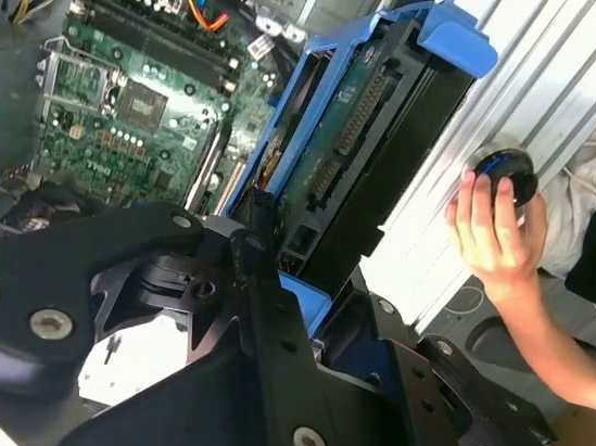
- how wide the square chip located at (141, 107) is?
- Somewhere near 42 mm.
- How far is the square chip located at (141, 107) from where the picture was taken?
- Close to 435 mm.
